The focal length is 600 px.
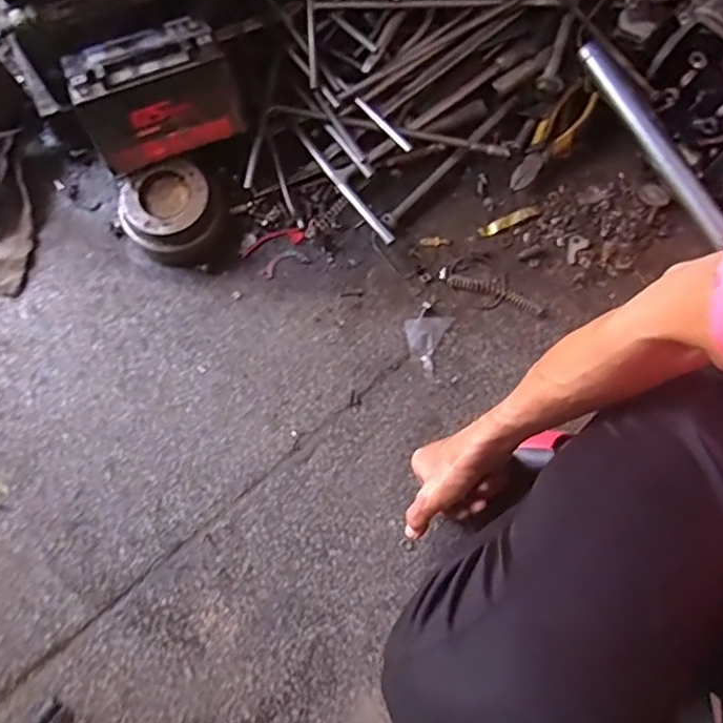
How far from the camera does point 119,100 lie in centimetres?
59.0

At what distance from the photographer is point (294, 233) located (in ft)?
2.204

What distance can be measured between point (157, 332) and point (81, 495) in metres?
0.182

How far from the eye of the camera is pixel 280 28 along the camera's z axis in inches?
25.93

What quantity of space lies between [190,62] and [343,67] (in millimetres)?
197

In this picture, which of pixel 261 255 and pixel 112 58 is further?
pixel 261 255

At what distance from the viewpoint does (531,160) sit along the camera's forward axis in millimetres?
669

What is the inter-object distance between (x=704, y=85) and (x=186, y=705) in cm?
82.2

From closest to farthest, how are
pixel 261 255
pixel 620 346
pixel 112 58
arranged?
1. pixel 620 346
2. pixel 112 58
3. pixel 261 255

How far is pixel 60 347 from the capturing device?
25.16 inches

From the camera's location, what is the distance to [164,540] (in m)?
0.597

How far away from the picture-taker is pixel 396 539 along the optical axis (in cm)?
60.8

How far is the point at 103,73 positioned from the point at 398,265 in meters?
0.344

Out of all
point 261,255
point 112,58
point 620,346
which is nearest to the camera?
point 620,346

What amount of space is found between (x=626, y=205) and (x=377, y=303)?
30.6 centimetres

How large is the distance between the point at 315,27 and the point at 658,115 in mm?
393

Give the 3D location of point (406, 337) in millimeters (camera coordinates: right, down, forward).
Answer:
(48, -25, 649)

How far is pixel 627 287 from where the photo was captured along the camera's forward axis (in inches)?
26.74

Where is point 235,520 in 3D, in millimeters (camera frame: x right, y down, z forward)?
(-126, 159, 604)

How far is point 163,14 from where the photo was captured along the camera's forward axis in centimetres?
60.1

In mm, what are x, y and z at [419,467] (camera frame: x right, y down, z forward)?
(53, 96, 553)

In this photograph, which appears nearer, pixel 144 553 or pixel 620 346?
pixel 620 346
